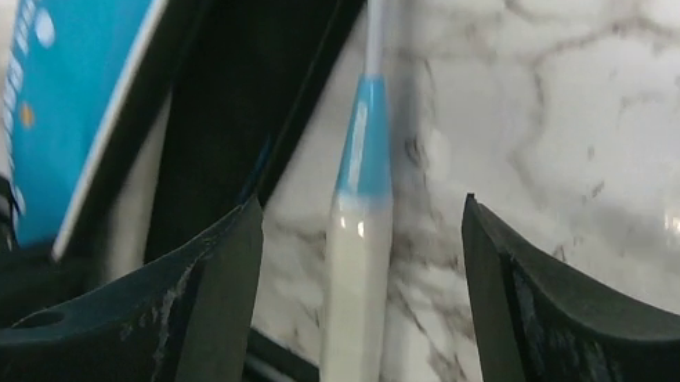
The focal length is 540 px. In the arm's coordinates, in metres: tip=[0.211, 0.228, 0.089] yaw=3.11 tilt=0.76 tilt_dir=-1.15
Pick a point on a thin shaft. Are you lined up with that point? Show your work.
Thin shaft: at (372, 69)
Spot straight below the gripper: (440, 155)
Offset right in the picture ≈ -0.019 m
Offset up in the picture ≈ 0.034 m
Picture right, in the arm's axes = (cos(yaw), sin(yaw)) = (cos(3.11), sin(3.11)) = (-1.000, 0.032)
Picture up, in the arm's axes = (-sin(yaw), cos(yaw)) = (-0.032, -1.000)
Move = offset right · picture right + offset up · picture up = -0.019 · (-1.000, 0.032) + 0.034 · (-0.032, -1.000) = (0.018, -0.035) m
New position = tip + move = (0.211, 0.228) + (0.018, -0.035) = (0.229, 0.193) m
Distance to move = √(0.018² + (-0.035)²) = 0.039 m
Lined up (within 0.02 m)? 0.039 ≥ 0.02, so no
